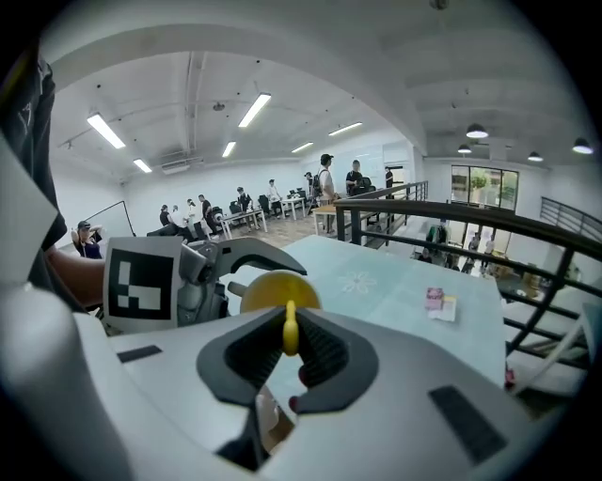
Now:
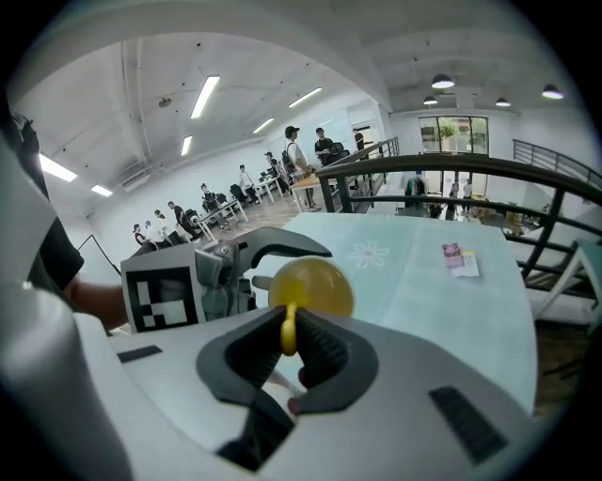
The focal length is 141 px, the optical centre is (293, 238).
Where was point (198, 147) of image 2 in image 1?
[239, 154]
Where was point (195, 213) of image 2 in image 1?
[220, 211]
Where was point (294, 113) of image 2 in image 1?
[333, 141]
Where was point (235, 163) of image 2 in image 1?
[268, 176]
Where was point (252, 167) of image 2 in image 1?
[283, 184]
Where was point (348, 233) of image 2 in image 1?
[346, 260]
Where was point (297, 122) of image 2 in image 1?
[334, 151]
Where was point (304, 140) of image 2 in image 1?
[336, 169]
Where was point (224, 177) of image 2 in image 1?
[256, 185]
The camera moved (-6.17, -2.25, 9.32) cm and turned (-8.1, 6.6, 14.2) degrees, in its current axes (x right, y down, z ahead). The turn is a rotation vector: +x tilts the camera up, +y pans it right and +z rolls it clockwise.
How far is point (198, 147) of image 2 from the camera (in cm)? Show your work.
Same point in image 1: (239, 154)
Lens distortion: too large to triangulate
Estimated depth ≈ 393.9 cm
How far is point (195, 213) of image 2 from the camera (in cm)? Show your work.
Same point in image 1: (220, 211)
Lens distortion: too large to triangulate
Estimated depth ≈ 440.1 cm
